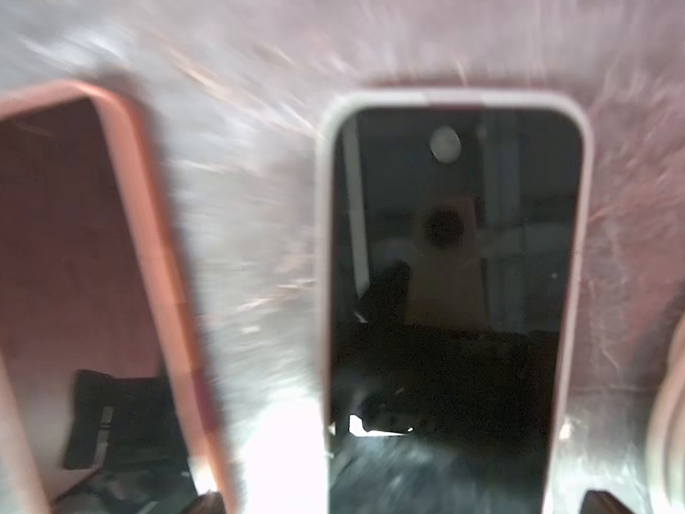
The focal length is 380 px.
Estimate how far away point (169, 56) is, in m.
0.124
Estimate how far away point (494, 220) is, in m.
0.114
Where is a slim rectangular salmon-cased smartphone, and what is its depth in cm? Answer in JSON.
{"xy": [53, 233], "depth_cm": 12.9}
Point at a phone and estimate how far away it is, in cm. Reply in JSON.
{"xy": [458, 172], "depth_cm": 11.3}
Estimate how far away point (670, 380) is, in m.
0.111
